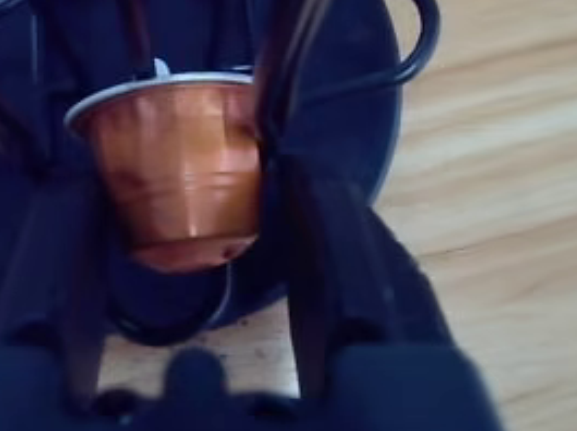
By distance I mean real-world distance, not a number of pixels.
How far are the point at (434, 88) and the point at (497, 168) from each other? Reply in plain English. From the point at (434, 88) to the point at (497, 168) it is 2.3 centimeters.
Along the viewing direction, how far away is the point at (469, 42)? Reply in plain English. The image puts the point at (469, 42) at a depth of 15.7 centimeters.
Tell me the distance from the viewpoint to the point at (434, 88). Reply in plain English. Judging by eye, the point at (434, 88) is 15.5 centimeters from the camera.
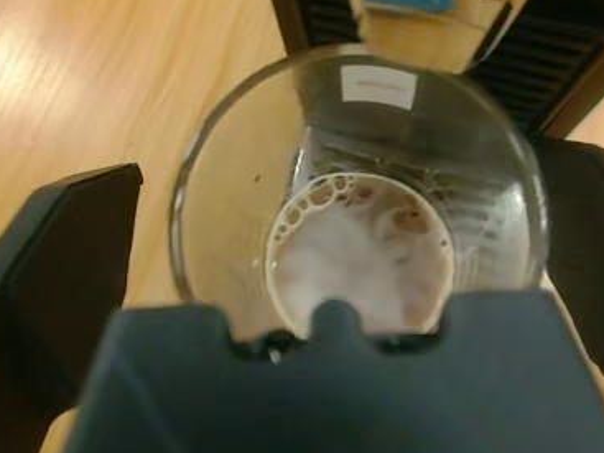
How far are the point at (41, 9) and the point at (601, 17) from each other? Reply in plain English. From the point at (41, 9) to the point at (601, 17) it is 25.9 centimeters.
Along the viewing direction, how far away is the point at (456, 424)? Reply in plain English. The image puts the point at (456, 424) at a depth of 4.6 centimeters.
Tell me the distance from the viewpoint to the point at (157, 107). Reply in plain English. Judging by eye, the point at (157, 107) is 22.8 centimeters from the camera.
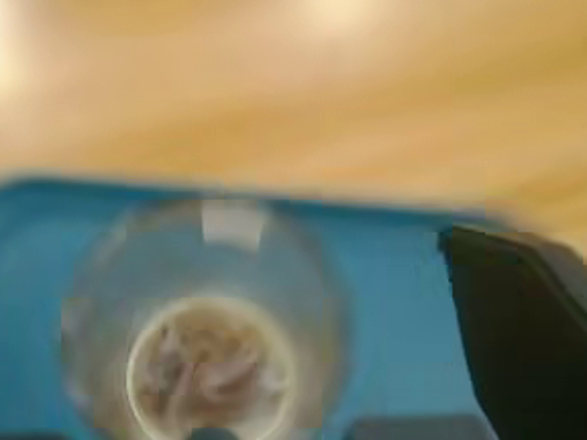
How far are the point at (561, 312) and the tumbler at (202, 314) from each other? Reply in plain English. From the point at (561, 312) to the tumbler at (202, 314) it is 16.3 centimeters.
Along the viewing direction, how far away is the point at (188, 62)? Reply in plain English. The image puts the point at (188, 62) at a depth of 27.6 centimeters.
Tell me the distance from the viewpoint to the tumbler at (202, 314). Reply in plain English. Judging by eye, the tumbler at (202, 314) is 23.2 centimeters from the camera.
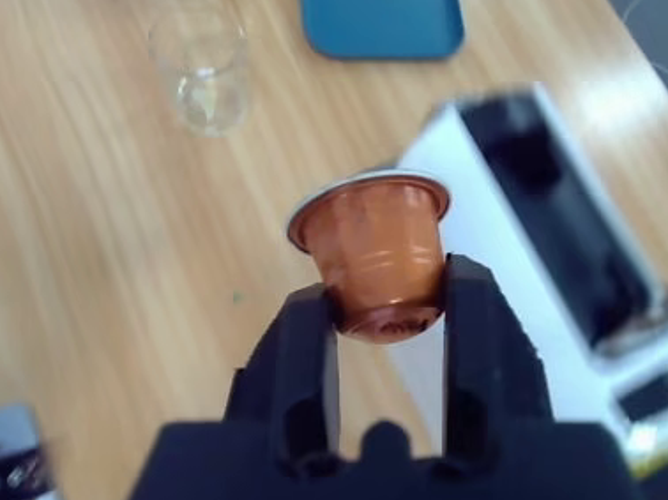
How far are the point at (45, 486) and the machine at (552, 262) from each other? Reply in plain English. From the point at (45, 486) to the machine at (552, 262) it is 36.9 centimeters.
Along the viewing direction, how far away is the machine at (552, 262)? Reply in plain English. The image puts the machine at (552, 262) at a depth of 24.7 centimeters.
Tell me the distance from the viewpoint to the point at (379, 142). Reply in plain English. Judging by eye, the point at (379, 142) is 52.0 centimeters from the camera.
